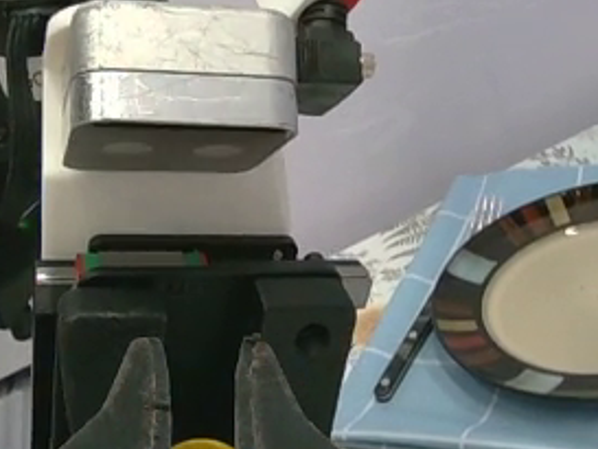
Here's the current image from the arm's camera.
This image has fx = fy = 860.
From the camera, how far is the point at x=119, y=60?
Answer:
15.1 centimetres from the camera.
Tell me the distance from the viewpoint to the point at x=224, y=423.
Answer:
Somewhere near 19.7 centimetres.
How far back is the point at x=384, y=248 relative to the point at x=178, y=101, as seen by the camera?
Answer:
Looks like 56.8 centimetres.
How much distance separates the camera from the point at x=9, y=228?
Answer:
Depth: 27.6 centimetres.
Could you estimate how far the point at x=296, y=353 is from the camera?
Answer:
It's about 19.0 centimetres away.
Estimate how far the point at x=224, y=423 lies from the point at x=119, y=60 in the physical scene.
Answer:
Around 8.9 centimetres, point to point.
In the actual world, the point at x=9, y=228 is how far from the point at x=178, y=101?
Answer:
approx 14.5 centimetres
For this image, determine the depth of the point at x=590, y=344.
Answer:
Roughly 53.0 centimetres.
